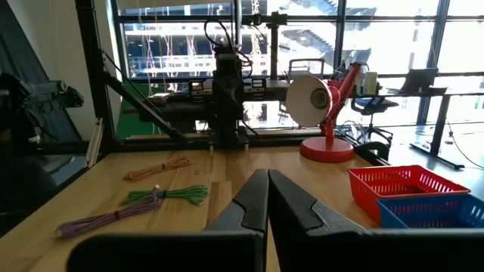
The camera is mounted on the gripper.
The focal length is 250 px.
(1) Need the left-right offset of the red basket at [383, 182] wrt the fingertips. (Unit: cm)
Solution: Right: 25.4 cm.
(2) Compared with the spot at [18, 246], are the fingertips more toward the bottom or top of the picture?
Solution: Top.
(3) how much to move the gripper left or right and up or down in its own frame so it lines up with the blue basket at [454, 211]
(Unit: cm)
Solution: Right: 31.3 cm, down: 18.6 cm.
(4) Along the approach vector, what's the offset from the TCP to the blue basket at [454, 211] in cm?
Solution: 21.8 cm.
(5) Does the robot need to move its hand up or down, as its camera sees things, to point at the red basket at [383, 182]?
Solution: Down.
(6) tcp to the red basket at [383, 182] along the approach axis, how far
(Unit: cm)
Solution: 31.7 cm.
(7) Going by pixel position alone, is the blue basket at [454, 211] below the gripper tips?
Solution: Yes.
